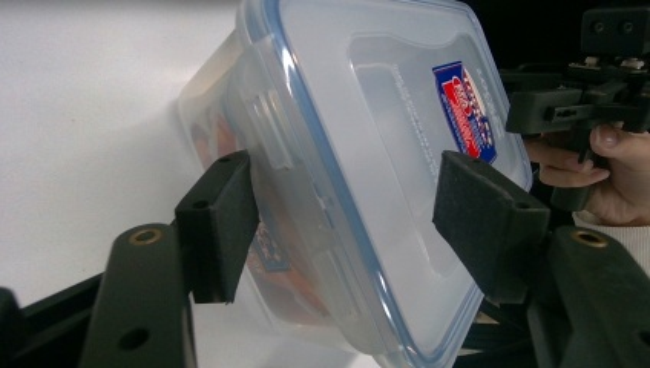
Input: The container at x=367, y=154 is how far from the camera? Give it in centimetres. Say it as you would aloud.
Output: Nine centimetres.
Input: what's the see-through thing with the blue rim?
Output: a plastic food storage container
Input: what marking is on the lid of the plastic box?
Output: It has a blue and red label with white lettering.
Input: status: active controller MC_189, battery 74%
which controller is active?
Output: MC_189
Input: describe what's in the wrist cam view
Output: A clear plastic food container with a blue-edged lid sits tilted between two black gripper jaws, with a hand holding another black gripper device at the right.
